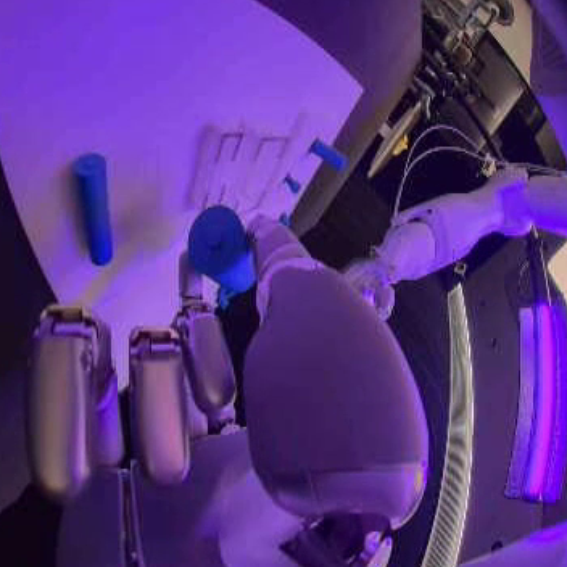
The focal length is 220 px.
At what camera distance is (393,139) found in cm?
134.3

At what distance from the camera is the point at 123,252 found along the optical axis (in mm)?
119

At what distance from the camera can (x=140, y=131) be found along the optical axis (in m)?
0.082

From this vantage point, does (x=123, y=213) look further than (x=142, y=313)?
No

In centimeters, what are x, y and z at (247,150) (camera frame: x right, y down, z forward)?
(-2.4, -7.9, 14.7)

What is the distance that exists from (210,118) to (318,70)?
121 mm

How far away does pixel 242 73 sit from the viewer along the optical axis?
111 mm

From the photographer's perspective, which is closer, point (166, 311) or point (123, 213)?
point (123, 213)

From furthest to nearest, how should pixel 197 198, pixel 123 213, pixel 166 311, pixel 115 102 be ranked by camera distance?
pixel 166 311 > pixel 197 198 > pixel 123 213 > pixel 115 102

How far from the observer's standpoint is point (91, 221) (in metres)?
0.071

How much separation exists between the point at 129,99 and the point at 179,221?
9.5cm

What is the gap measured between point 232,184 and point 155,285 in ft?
0.347

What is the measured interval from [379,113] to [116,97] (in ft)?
1.894

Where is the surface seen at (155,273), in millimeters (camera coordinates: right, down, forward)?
(-113, -9, 169)

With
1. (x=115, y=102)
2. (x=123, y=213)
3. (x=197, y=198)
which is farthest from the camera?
(x=197, y=198)

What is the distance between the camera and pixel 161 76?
7.3 centimetres

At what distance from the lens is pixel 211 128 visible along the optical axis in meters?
0.123

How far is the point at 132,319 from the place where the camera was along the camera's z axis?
178 millimetres

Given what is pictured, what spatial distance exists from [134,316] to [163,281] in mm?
42

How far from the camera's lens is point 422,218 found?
399mm

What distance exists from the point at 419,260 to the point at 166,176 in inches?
17.04

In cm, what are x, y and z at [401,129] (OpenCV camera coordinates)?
(84.5, -84.5, 127.9)

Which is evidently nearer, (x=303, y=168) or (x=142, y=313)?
(x=142, y=313)
